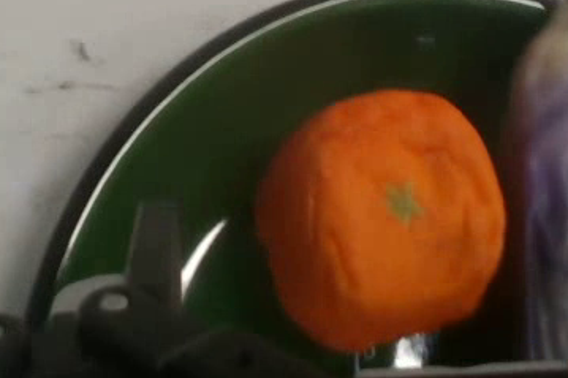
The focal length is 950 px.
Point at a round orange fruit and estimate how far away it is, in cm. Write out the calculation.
Pixel: (385, 212)
Opposite edges: (346, 99), (414, 335)
Span in the image = √((414 - 346)² + (335 - 99)²) = 246 px
Real span ≈ 5.9 cm
Distance from the camera = focal length · real span / span in the image = 950 · 5.9 / 246 = 22.8 cm
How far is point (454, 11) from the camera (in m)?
0.272
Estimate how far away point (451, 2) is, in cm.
27.0
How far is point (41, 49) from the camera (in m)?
0.278
